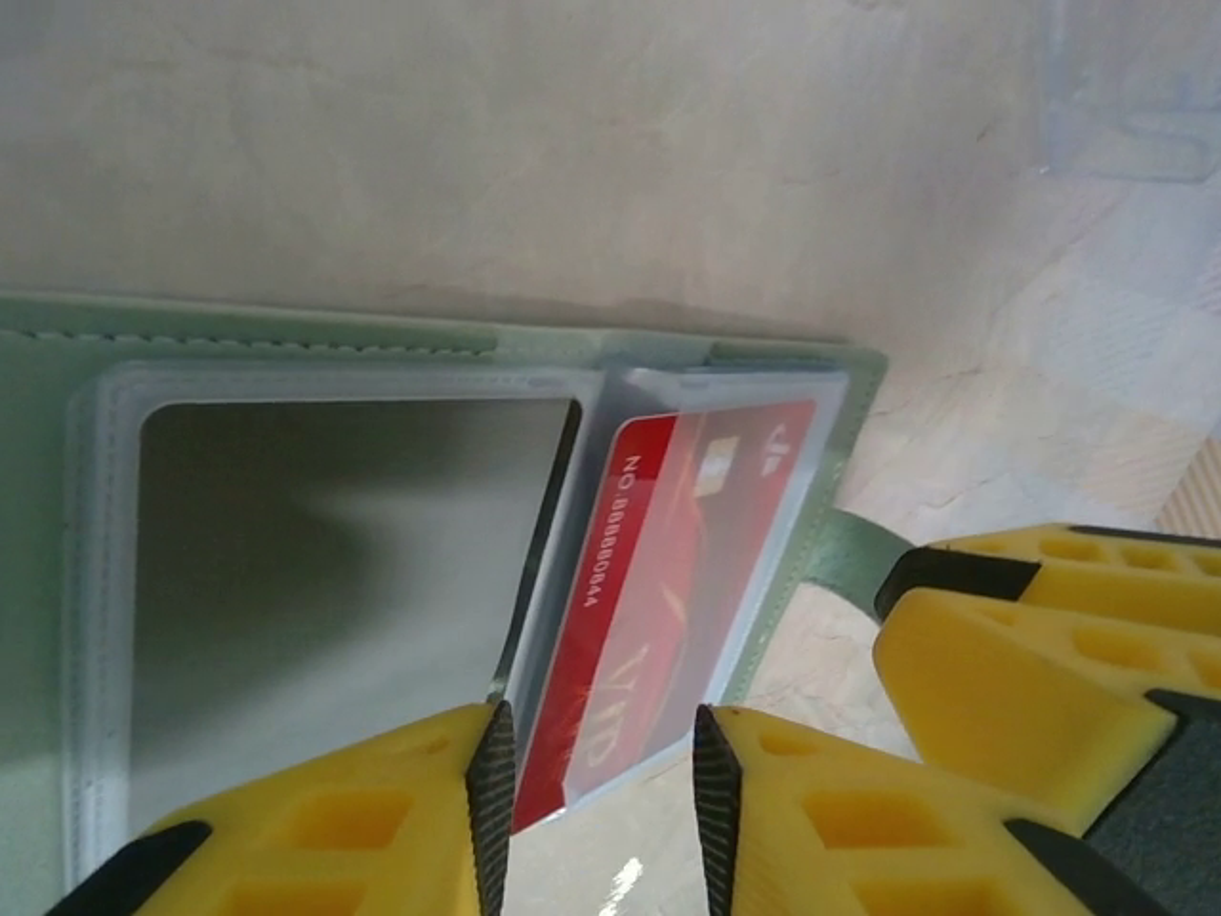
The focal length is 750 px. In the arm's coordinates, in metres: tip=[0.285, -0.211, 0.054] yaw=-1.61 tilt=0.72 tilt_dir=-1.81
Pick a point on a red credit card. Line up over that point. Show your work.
Red credit card: at (693, 485)
Spot straight below the gripper: (477, 617)
Error right in the picture ≈ 0.041 m
Error up in the picture ≈ 0.007 m
Picture right, in the arm's axes = (cos(yaw), sin(yaw)) = (cos(-1.61), sin(-1.61)) = (-0.039, -0.999)
Picture up, in the arm's axes = (-sin(yaw), cos(yaw)) = (0.999, -0.039)
Move = error right × picture right + error up × picture up = 0.041 × (-0.039, -0.999) + 0.007 × (0.999, -0.039) = (0.005, -0.041) m
New position = tip + move = (0.285, -0.211) + (0.005, -0.041) = (0.290, -0.252) m
Distance to move = √(0.005² + (-0.041)²) = 0.041 m
Lined up before moving (within 0.02 m)? 0.041 ≥ 0.02, so no
